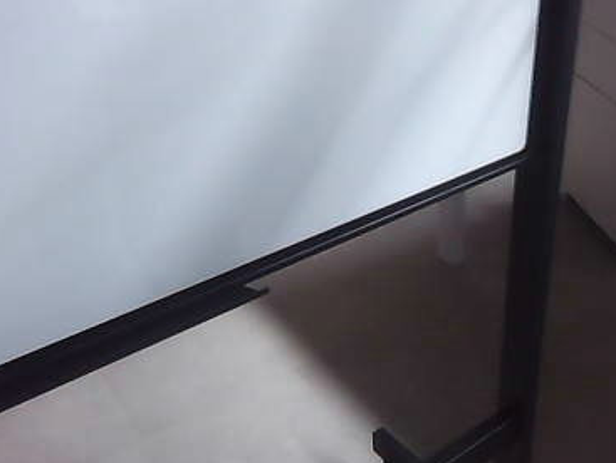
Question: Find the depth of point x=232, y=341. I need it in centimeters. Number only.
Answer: 160.3

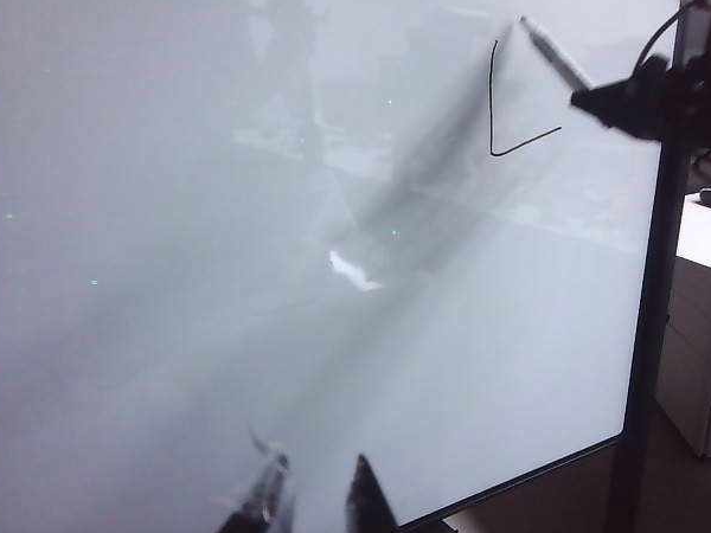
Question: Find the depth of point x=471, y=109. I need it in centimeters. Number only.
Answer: 50.7

